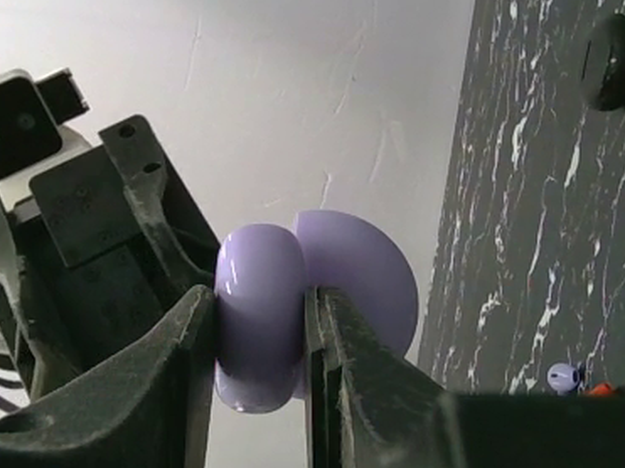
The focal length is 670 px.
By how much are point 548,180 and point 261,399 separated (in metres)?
0.352

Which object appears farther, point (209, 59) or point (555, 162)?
point (209, 59)

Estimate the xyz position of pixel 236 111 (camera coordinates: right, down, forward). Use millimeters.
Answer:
(-92, -149, 803)

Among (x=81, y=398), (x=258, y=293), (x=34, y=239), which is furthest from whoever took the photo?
(x=34, y=239)

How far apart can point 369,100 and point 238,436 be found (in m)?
0.473

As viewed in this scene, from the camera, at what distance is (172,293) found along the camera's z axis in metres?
0.275

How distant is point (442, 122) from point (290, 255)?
0.693 metres

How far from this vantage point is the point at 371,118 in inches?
31.66

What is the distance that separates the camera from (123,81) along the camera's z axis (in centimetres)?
79.6

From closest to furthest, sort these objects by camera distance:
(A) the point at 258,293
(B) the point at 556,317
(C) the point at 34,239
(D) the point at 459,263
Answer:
(A) the point at 258,293 → (C) the point at 34,239 → (B) the point at 556,317 → (D) the point at 459,263

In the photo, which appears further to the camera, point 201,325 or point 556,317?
point 556,317

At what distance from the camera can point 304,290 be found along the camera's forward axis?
14.4 cm

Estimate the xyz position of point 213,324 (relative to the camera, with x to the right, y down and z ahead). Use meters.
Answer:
(-0.019, 0.018, 0.130)

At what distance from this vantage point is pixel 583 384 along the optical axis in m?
0.353

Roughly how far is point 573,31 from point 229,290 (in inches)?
14.81

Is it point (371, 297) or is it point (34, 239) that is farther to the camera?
point (34, 239)

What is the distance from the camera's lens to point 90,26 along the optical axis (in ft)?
2.568

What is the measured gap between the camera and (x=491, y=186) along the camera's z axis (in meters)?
0.589

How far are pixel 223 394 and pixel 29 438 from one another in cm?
11.6

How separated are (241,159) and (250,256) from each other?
2.233 ft

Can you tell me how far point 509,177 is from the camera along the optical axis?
53.8 centimetres

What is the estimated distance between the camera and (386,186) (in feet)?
2.686

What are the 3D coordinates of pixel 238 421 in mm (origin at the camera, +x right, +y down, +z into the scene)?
(-99, 250, 885)
